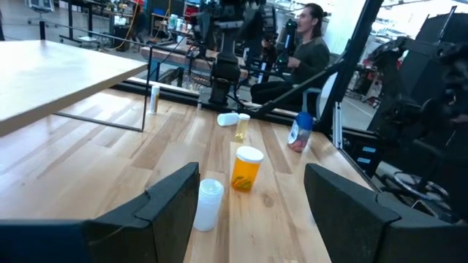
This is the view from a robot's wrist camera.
finger-to-white cap seen at x=249, y=154 gap	10.9 in
the white bottle seen at x=210, y=192 along-axis offset from fingertips	5.9 in
the white bottle seen at x=210, y=192 left-right relation to gripper	left
the white bottle seen at x=210, y=192 up/down from approach axis (gripper frame)	down: 4.4 in
